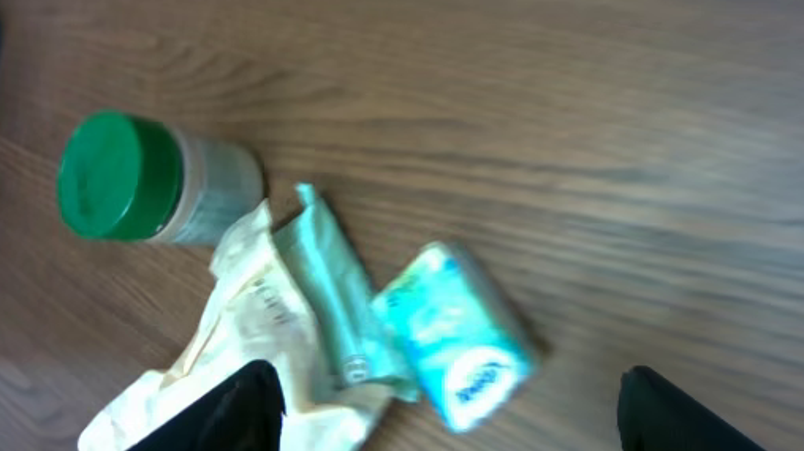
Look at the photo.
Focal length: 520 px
Query: From the camera's perspective, is 'to the left of the wipes packet at (440,307)' a wrong description of where the green-lidded jar is?
Result: no
Query: If this photo were rotated 360 degrees, which side would the green-lidded jar be on, left or right?
Result: left
Query: Rotate this image 180 degrees: would the wipes packet at (440,307) then appear higher than the green-lidded jar?
Result: yes
